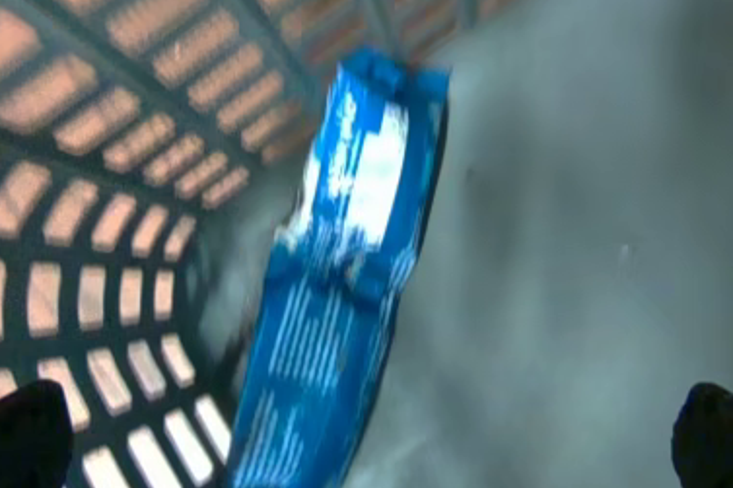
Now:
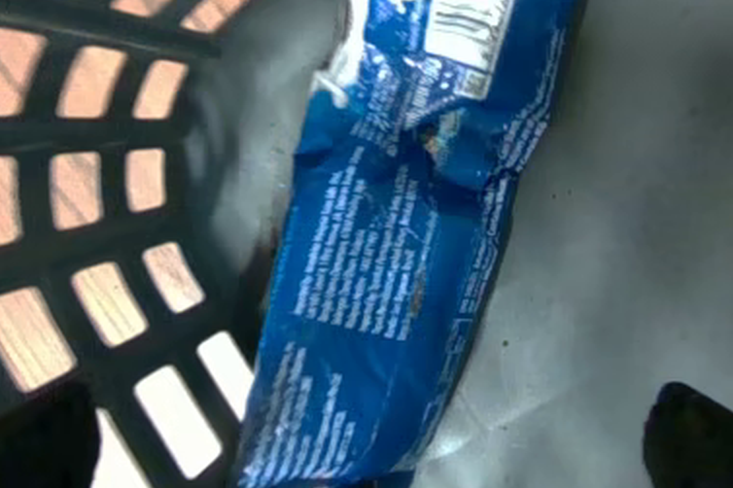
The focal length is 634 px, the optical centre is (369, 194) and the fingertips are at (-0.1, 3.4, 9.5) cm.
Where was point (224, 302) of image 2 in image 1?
[207, 378]
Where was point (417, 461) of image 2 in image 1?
[338, 487]
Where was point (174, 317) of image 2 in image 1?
[180, 382]
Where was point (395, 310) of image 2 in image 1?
[329, 368]
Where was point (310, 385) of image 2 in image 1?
[277, 415]
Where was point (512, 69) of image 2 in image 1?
[395, 228]
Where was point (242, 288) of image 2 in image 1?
[218, 369]
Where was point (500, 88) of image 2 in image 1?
[389, 240]
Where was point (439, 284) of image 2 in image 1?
[354, 354]
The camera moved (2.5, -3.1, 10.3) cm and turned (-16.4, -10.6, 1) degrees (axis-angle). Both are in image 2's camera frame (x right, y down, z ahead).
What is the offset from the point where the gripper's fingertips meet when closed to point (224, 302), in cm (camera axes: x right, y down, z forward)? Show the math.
Same point in image 1: (207, 378)
Lens distortion: small
Without the rotation = (207, 378) rotated by (16.4, 10.6, -1) degrees = (334, 190)
Parallax in y = 190 - 302 = -112 px
Pixels from centre = 190 - 194 = -4 px
Depth = (focal length · move down - pixels from centre · move ahead) / parallax = (634 · (-3.1) - (-4) · 10.3) / (-112) = (-1965.4 - (-41.2)) / (-112) = -1924.2 / (-112) = 17.2 cm
Right of the camera = (x - centre x) · depth / focal length = (224 - 369) · 17.2 / 634 = -3.9 cm
Down from the camera = (y - centre y) · depth / focal length = (302 - 194) · 17.2 / 634 = 2.9 cm
Offset = (right, down, depth) - fingertips = (-3.9, 2.9, 17.2) - (-0.1, 3.4, 9.5) = (-3.8, -0.5, 7.7) cm
Would closing now pinch that exact spot? no
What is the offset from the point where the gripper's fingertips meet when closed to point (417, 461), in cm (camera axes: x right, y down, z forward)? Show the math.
Same point in image 1: (338, 487)
Lens distortion: small
Without the rotation = (338, 487) rotated by (16.4, 10.6, -1) degrees = (458, 288)
Parallax in y = 288 - 461 = -173 px
Pixels from centre = 288 - 194 = 94 px
Depth = (focal length · move down - pixels from centre · move ahead) / parallax = (634 · (-3.1) - 94 · 10.3) / (-173) = (-1965.4 - 968.2) / (-173) = -2933.6 / (-173) = 17.0 cm
Right of the camera = (x - centre x) · depth / focal length = (417 - 369) · 17.0 / 634 = 1.3 cm
Down from the camera = (y - centre y) · depth / focal length = (461 - 194) · 17.0 / 634 = 7.2 cm
Offset = (right, down, depth) - fingertips = (1.3, 7.2, 17.0) - (-0.1, 3.4, 9.5) = (1.4, 3.8, 7.5) cm
Would closing now pinch that exact spot? no
